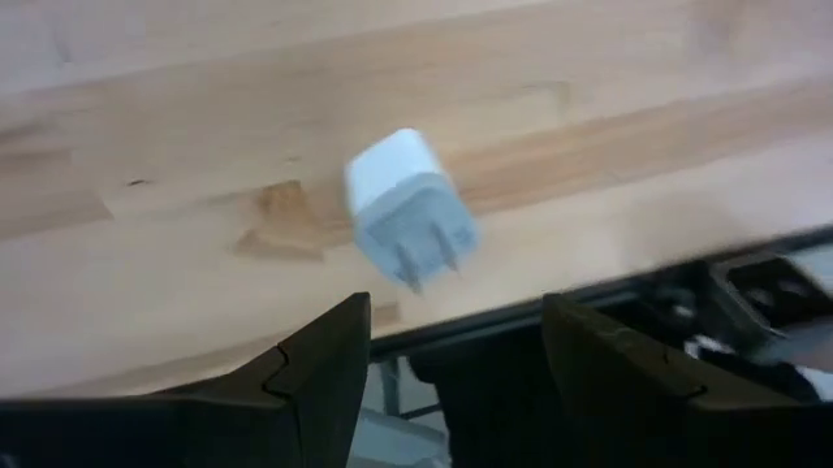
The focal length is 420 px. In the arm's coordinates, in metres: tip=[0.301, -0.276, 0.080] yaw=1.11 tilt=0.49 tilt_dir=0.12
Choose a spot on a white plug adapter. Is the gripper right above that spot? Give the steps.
White plug adapter: pixel (406, 207)
Going straight down, the gripper lands at: (430, 246)
Error right in the image ≈ -0.006 m
Error up in the image ≈ 0.014 m
Image right, in the arm's axes = (cos(yaw), sin(yaw)) = (cos(1.11), sin(1.11)) = (0.445, 0.896)
Image up, in the arm's axes = (-sin(yaw), cos(yaw)) = (-0.896, 0.445)
Move = error right · image right + error up · image up = -0.006 · (0.445, 0.896) + 0.014 · (-0.896, 0.445) = (-0.015, 0.001) m
New position = tip + move = (0.301, -0.276) + (-0.015, 0.001) = (0.286, -0.275) m
Length of the move = √((-0.015)² + 0.001²) = 0.015 m
Lined up (within 0.02 m)? 0.015 < 0.02, so yes
